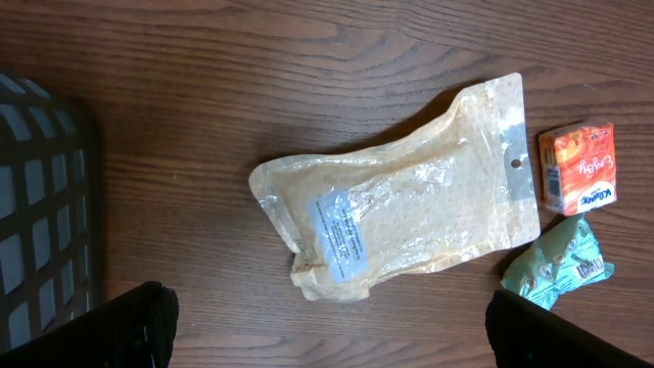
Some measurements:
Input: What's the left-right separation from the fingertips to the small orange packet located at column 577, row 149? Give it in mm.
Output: right 213 mm
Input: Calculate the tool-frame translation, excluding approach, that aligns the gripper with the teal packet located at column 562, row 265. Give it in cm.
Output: right 21 cm, then down 12 cm
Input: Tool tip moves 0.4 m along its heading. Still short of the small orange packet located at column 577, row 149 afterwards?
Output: no
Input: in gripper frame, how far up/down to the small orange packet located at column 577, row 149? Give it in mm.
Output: down 24 mm
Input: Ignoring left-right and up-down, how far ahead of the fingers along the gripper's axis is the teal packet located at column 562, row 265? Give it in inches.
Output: 7 in
